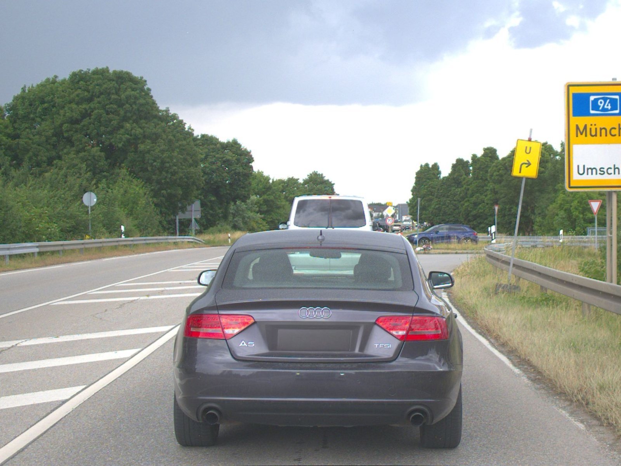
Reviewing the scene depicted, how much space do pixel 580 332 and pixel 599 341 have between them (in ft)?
2.40

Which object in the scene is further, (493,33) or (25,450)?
(493,33)

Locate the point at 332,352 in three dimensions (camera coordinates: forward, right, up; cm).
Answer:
(748, 12, -67)

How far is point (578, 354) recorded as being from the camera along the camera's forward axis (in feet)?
42.3

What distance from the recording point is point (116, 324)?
1824cm

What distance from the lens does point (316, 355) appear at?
298 inches

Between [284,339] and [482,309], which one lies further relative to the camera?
[482,309]

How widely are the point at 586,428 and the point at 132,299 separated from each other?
15285 millimetres

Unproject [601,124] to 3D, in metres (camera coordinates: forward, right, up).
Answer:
(18.22, 4.00, 1.48)

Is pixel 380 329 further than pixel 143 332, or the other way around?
pixel 143 332

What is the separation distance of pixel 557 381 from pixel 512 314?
6.33 meters

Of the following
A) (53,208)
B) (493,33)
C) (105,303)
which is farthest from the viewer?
(53,208)

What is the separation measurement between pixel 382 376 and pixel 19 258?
3356cm

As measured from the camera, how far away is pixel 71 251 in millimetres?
47590

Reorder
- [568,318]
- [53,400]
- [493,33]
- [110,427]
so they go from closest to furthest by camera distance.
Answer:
[110,427] → [53,400] → [568,318] → [493,33]

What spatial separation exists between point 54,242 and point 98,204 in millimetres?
15163

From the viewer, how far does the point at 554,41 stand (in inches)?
721

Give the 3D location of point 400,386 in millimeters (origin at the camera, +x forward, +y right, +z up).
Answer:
(7359, 497, -844)

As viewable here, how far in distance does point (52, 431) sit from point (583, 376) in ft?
14.9

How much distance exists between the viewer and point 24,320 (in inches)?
745

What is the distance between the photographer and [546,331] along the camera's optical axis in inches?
613

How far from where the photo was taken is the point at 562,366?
12.1 meters

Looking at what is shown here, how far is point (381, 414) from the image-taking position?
744 centimetres
